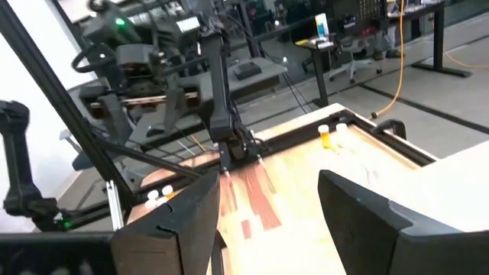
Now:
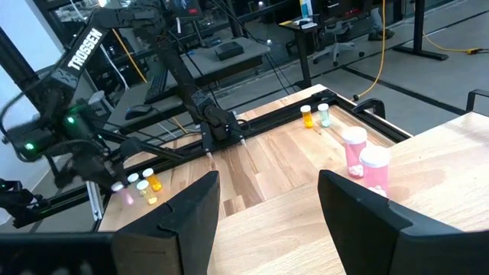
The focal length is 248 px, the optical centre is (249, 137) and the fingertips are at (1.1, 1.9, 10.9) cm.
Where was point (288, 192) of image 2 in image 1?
[308, 215]
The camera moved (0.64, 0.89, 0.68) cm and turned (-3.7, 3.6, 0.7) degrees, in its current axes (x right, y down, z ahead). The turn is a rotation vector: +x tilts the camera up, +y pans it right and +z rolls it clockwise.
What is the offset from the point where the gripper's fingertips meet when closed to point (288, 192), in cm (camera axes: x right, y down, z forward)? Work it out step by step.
Match in image 1: (308, 215)
Lens distortion: small
Corrected for the turn = (308, 215) rotated by (3.7, -3.6, -0.7) degrees = (292, 196)
Shift in x = 292 - 288 = 4 px, too small to triangulate
Estimated depth ≈ 31.8 cm
Right of the camera = (x - centre x) × depth / focal length = (288 - 249) × 31.8 / 248 = 5.0 cm
Down from the camera = (y - centre y) × depth / focal length = (192 - 137) × 31.8 / 248 = 7.1 cm
From the fingertips = (right, down, depth) - fingertips = (5.0, 7.1, 31.8) - (1.1, 1.9, 10.9) = (3.9, 5.2, 20.9) cm
Between the fingers? no
